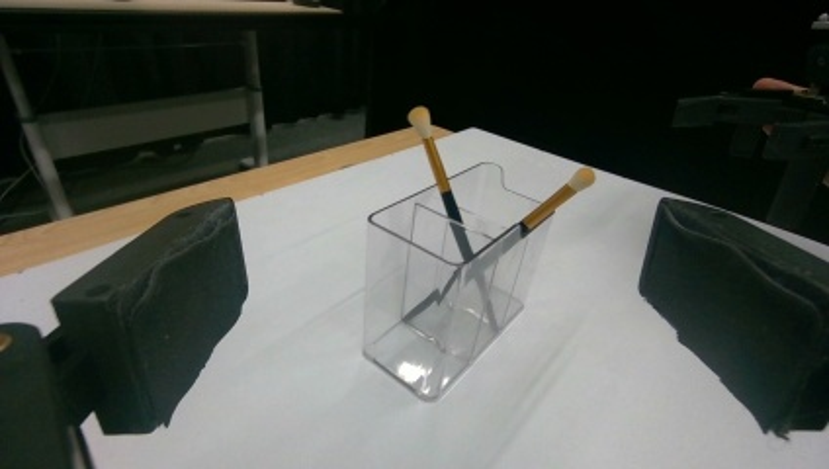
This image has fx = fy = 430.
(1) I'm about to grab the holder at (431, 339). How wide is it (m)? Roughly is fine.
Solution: Close to 0.15 m.
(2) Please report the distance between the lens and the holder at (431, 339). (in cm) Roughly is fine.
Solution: Somewhere near 23 cm.
